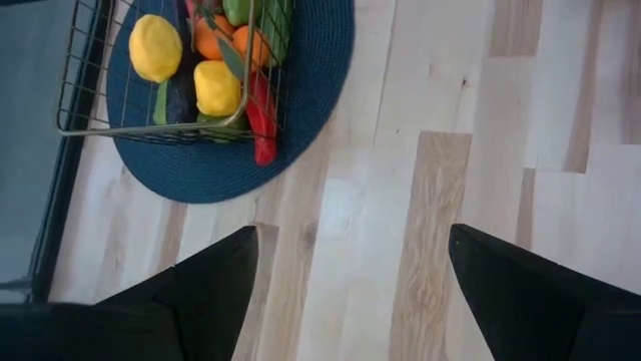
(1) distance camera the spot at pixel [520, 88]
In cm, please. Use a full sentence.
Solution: The distance between the lens and the spot at pixel [520, 88] is 28.7 cm.
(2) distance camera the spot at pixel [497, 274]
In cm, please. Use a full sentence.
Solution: The distance between the lens and the spot at pixel [497, 274] is 8.0 cm.
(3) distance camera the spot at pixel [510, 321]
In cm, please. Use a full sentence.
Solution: The distance between the lens and the spot at pixel [510, 321] is 7.7 cm.
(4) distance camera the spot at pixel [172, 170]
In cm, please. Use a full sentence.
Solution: The distance between the lens and the spot at pixel [172, 170] is 41.8 cm.
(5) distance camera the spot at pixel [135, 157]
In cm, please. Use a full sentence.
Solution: The distance between the lens and the spot at pixel [135, 157] is 44.5 cm.
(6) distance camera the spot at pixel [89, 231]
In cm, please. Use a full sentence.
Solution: The distance between the lens and the spot at pixel [89, 231] is 46.4 cm.
